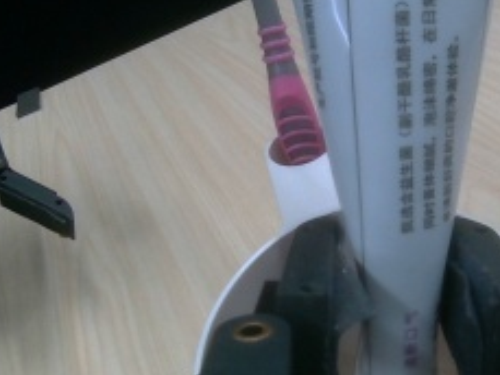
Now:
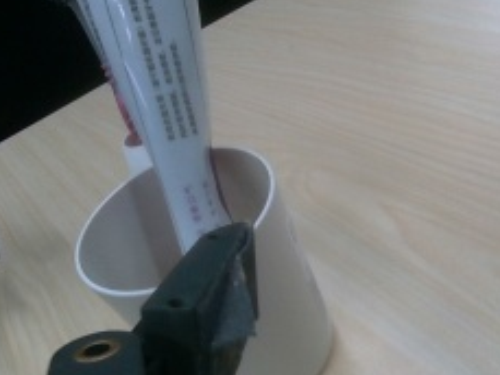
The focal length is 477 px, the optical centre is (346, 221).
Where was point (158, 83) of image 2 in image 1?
[410, 122]
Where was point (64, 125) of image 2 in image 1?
[163, 59]
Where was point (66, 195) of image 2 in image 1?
[158, 152]
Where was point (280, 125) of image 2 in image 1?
hidden
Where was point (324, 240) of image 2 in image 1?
hidden
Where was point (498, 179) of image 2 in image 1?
out of view
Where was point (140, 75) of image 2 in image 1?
[381, 100]
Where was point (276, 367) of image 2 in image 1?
out of view
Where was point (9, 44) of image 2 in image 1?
out of view
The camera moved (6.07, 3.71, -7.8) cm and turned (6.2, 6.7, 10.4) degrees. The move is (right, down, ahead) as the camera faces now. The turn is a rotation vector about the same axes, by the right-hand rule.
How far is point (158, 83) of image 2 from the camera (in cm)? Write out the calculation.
Same point in image 1: (410, 122)
Lens distortion: small
With the camera's turn undone = (410, 122) rotated by (-6.2, -6.7, -10.4) degrees = (340, 170)
Parallax in x = 340 - 158 = 182 px
Pixels from centre = 340 - 346 = -6 px
Depth = (focal length * move right - pixels from centre * move ahead) / parallax = (477 * 6.07 - (-6) * (-7.8)) / 182 = (2895.39 - 46.8) / 182 = 2848.59 / 182 = 15.7 cm
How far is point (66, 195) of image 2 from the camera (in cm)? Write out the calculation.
Same point in image 1: (158, 152)
Lens distortion: small
With the camera's turn undone = (158, 152) rotated by (-6.2, -6.7, -10.4) degrees = (86, 243)
Parallax in y = 243 - 195 = 48 px
Pixels from centre = 243 - 221 = 22 px
Depth = (focal length * move down - pixels from centre * move ahead) / parallax = (477 * 3.71 - 22 * (-7.8)) / 48 = (1769.67 - (-171.6)) / 48 = 1941.27 / 48 = 40.4 cm
